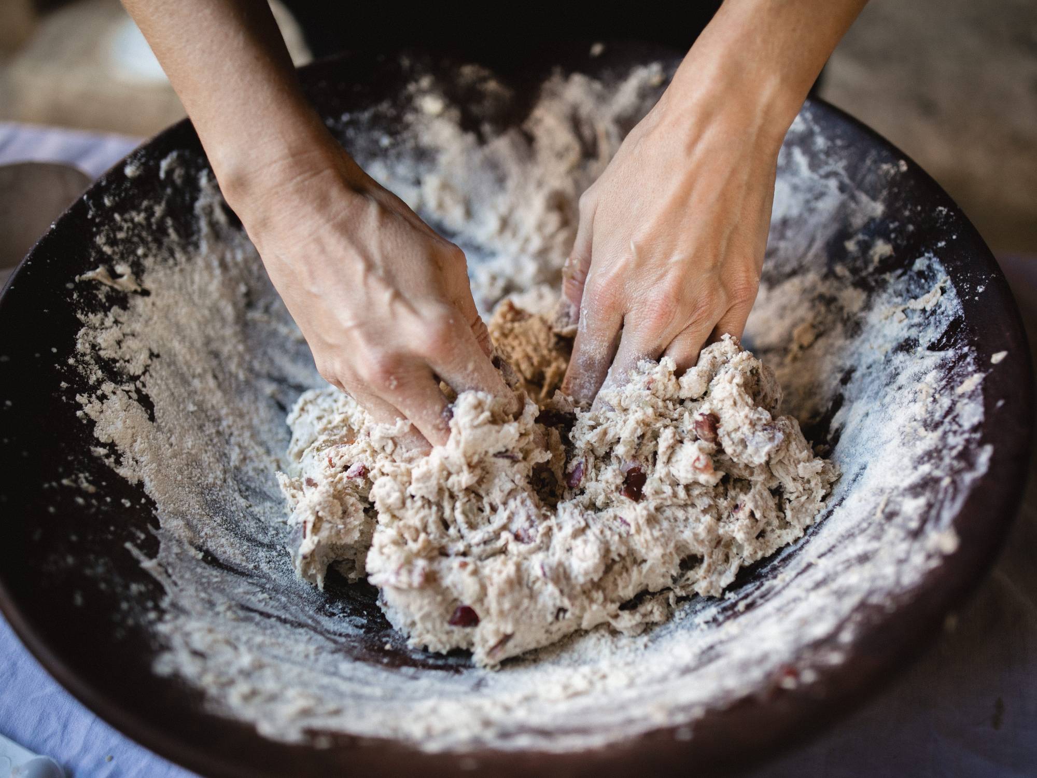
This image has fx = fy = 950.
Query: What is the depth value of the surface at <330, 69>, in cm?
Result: It's 60.2 centimetres away.
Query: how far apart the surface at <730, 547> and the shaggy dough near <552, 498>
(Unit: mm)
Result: Roughly 88 millimetres.
